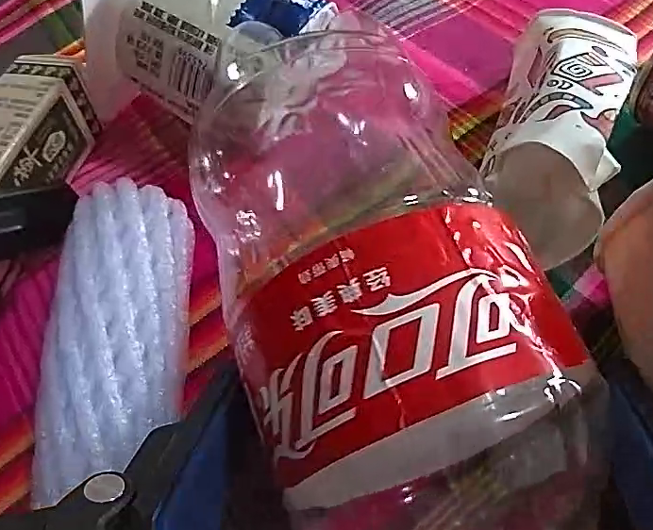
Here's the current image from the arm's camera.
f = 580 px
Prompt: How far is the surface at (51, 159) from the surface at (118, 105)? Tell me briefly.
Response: Around 3.1 cm, point to point.

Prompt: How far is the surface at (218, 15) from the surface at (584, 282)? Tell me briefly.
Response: Around 11.8 cm, point to point.

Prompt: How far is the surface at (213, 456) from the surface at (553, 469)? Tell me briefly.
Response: Around 5.5 cm, point to point.

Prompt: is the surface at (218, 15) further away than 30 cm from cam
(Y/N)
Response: N

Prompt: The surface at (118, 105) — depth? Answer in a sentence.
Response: It's 17.9 cm away.

